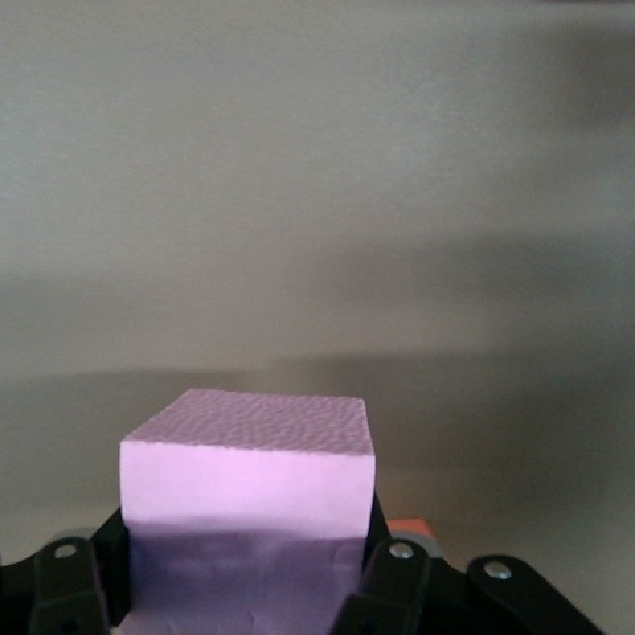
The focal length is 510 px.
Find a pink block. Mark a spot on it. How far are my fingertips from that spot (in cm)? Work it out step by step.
Where the fingertips would meet: at (256, 517), depth ≈ 16.4 cm
Pink block: at (248, 486), depth ≈ 11.4 cm
Forward = object depth - fingertip depth = 11.4 - 16.4 = -5.0 cm
Right of the fingertips ≈ 0.1 cm
Down from the fingertips ≈ -2.6 cm
Total distance = sqrt(forward^2 + right^2 + down^2) = sqrt((-5.0)^2 + 0.1^2 + (-2.6)^2) = 5.6 cm
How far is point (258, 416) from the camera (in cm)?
14.3
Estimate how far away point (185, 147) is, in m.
0.230
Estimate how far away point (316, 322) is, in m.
0.250
